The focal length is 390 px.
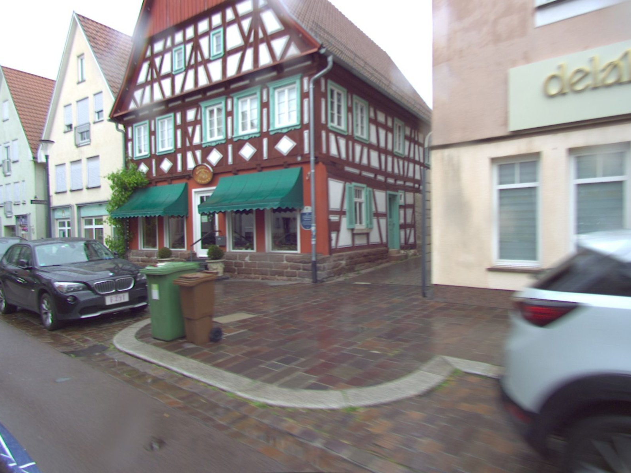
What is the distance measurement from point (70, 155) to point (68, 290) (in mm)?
16185

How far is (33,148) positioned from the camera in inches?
943

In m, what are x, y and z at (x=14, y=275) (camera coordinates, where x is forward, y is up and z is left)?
(7.37, -0.73, 5.72)

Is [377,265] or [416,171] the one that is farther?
[416,171]

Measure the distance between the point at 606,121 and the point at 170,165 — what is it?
12.4 meters

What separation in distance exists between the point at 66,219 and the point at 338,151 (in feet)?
53.4

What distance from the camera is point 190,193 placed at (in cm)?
1346

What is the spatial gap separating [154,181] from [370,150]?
7958 millimetres

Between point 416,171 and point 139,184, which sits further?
point 416,171

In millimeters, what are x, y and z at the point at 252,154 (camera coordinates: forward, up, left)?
(11700, 2386, 1881)

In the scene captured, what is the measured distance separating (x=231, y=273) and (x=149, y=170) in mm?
5624

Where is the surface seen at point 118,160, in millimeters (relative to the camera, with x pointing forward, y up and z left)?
(17136, 3272, 8646)

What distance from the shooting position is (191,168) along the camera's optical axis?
1326 centimetres

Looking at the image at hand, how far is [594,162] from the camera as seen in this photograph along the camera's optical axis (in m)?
6.11

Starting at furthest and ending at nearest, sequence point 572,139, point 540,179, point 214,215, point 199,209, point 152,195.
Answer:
1. point 152,195
2. point 214,215
3. point 199,209
4. point 540,179
5. point 572,139

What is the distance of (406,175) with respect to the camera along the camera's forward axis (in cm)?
1595

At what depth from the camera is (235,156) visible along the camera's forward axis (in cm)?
1207

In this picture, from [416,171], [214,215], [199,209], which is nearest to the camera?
[199,209]

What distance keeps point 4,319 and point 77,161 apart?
13965 millimetres

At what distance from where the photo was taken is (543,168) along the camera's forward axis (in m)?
6.45

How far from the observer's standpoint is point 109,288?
6740 mm

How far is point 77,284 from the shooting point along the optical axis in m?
6.51
